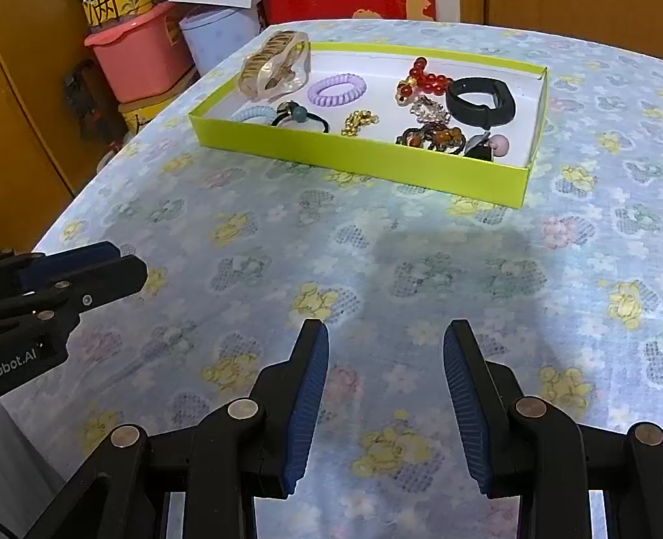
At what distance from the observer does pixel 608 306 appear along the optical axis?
0.18 m

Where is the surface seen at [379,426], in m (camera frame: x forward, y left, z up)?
(0.172, -0.020, -0.072)

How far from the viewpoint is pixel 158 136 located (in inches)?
14.75

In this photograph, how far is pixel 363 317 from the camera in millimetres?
208

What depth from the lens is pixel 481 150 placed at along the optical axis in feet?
0.80

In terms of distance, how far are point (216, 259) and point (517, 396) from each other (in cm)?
20.9

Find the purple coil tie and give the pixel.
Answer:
(336, 91)

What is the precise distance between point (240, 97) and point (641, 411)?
0.41 metres

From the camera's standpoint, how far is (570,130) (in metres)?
0.27

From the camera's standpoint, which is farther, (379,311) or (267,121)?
(267,121)

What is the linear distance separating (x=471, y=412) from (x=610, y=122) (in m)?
0.32

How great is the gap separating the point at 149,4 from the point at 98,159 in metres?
0.40

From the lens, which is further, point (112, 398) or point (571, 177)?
point (571, 177)

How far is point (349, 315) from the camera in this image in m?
0.21

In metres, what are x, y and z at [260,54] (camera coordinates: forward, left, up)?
(0.345, 0.074, 0.204)

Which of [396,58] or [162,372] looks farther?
[396,58]

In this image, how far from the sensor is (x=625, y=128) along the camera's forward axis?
0.851ft

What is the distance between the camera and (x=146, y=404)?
0.20 m
